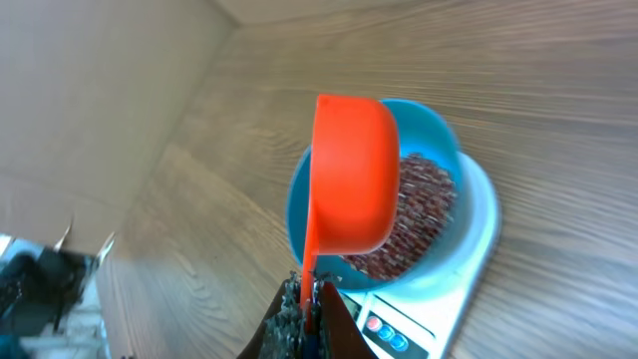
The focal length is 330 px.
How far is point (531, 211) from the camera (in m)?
0.271
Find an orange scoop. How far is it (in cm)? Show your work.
Position in the image: (355, 135)
Endpoints: (309, 200), (395, 206)
Size in the image = √((395 − 309)² + (206 − 200)²) = 86 px
Real size ≈ 2.9 cm
Distance = focal length × real size ÷ size in the image = 330 × 2.9 ÷ 86 = 11.1 cm
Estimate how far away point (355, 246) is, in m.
0.112
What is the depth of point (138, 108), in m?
0.854
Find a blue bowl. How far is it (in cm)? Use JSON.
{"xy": [426, 135], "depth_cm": 28.7}
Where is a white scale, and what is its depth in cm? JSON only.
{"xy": [409, 315], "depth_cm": 28.1}
